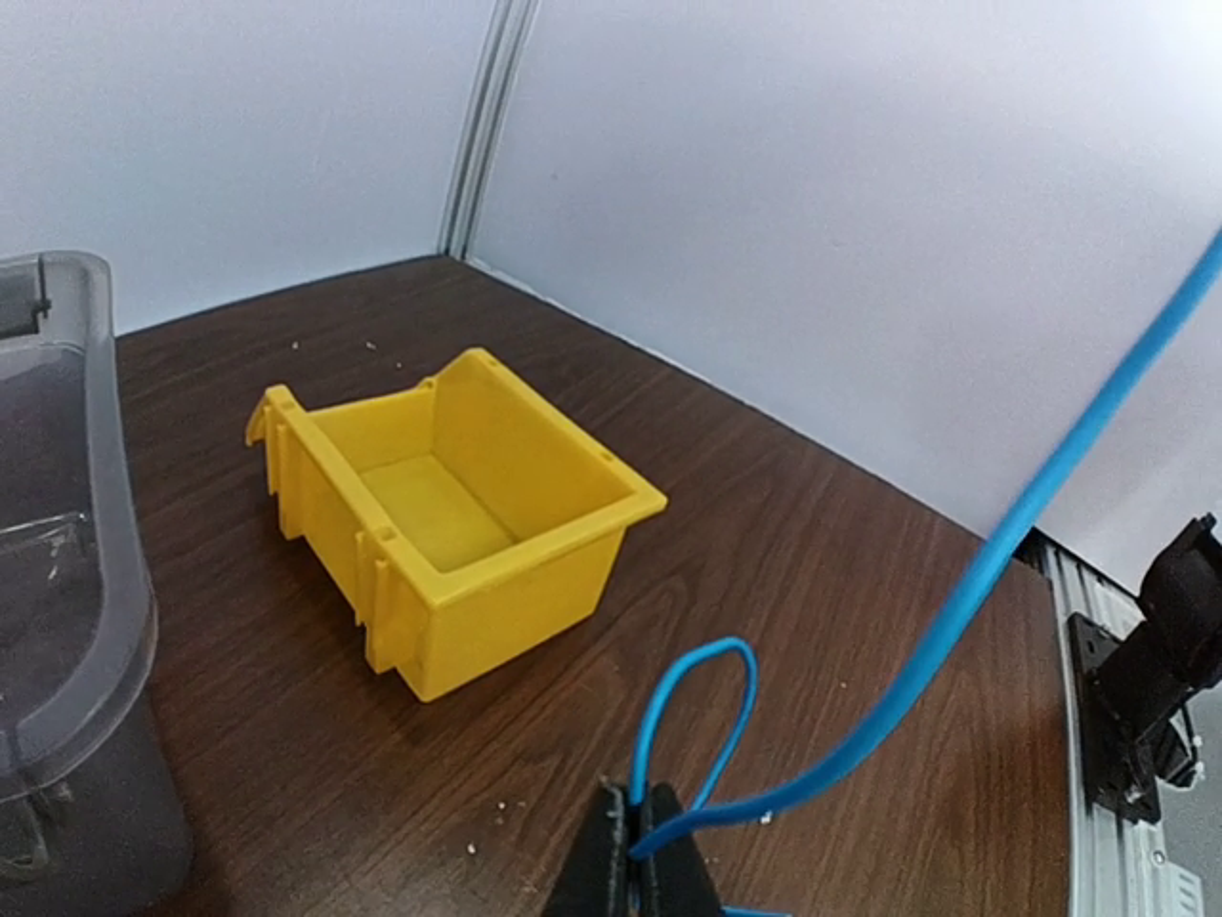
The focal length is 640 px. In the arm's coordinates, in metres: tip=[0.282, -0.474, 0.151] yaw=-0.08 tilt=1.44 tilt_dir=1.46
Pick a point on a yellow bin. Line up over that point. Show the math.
Yellow bin: at (464, 514)
Where the gripper would land: below the image
Offset right in the image ≈ -0.060 m
Offset up in the image ≈ 0.226 m
Image right, in the arm's axes = (cos(yaw), sin(yaw)) = (cos(-0.08), sin(-0.08)) = (0.997, -0.080)
Image up, in the arm's axes = (-sin(yaw), cos(yaw)) = (0.080, 0.997)
Move = offset right × image right + offset up × image up = -0.060 × (0.997, -0.080) + 0.226 × (0.080, 0.997) = (-0.042, 0.230) m
Goal = tip + move = (0.282, -0.474) + (-0.042, 0.230) = (0.240, -0.244) m
Length of the move = √((-0.042)² + 0.230²) = 0.234 m
Lined up before the move (within 0.02 m)? 0.234 ≥ 0.02, so no
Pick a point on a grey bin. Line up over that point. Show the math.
Grey bin: at (79, 606)
Where the gripper would land: below the image
Offset right in the image ≈ -0.217 m
Offset up in the image ≈ 0.092 m
Image right, in the arm's axes = (cos(yaw), sin(yaw)) = (cos(-0.08), sin(-0.08)) = (0.997, -0.080)
Image up, in the arm's axes = (-sin(yaw), cos(yaw)) = (0.080, 0.997)
Move = offset right × image right + offset up × image up = -0.217 × (0.997, -0.080) + 0.092 × (0.080, 0.997) = (-0.209, 0.109) m
Goal = tip + move = (0.282, -0.474) + (-0.209, 0.109) = (0.073, -0.365) m
Length of the move = √((-0.209)² + 0.109²) = 0.236 m
Lined up before the move (within 0.02 m)? 0.236 ≥ 0.02, so no
